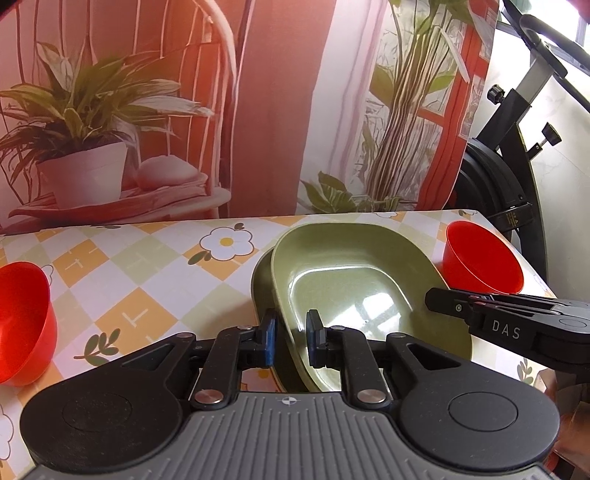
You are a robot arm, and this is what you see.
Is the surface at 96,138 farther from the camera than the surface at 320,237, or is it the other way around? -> The surface at 96,138.
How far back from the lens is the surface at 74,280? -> Approximately 216 mm.
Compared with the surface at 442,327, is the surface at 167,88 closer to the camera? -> Nope.
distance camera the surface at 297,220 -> Approximately 344 mm.
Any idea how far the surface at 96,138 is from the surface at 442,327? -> Approximately 431 mm.
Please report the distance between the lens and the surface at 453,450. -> Approximately 36 mm.
